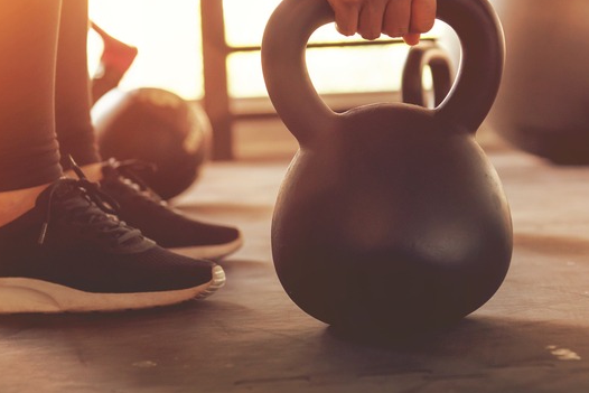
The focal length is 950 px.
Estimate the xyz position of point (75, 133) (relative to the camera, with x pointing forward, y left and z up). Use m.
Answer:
(1.51, 0.35, 0.10)

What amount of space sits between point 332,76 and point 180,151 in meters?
5.96

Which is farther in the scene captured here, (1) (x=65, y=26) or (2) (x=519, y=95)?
(2) (x=519, y=95)

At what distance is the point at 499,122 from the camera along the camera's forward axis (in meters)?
2.89

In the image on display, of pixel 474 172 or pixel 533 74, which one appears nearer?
pixel 474 172

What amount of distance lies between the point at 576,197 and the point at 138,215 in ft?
4.15

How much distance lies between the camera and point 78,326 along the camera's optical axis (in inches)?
47.4

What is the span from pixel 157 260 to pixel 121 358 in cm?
24

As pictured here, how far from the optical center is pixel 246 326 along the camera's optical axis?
116cm

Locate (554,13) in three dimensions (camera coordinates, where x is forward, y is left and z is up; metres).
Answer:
(2.66, -0.73, 0.51)

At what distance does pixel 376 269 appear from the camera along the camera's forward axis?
1.00 m

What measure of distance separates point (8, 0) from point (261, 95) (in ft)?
10.9

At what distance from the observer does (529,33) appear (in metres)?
2.69

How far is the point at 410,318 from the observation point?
3.39 ft

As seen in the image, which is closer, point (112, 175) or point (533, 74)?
point (112, 175)

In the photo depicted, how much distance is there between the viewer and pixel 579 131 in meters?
2.77

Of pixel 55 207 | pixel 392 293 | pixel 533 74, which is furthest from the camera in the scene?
pixel 533 74

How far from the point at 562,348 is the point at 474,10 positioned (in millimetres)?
372

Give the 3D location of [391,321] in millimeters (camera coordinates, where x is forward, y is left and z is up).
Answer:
(1038, -105, -136)

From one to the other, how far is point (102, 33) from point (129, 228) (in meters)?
1.24

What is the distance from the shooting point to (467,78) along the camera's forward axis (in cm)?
104

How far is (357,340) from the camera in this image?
1.07 metres

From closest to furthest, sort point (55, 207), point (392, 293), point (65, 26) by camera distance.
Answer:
1. point (392, 293)
2. point (55, 207)
3. point (65, 26)
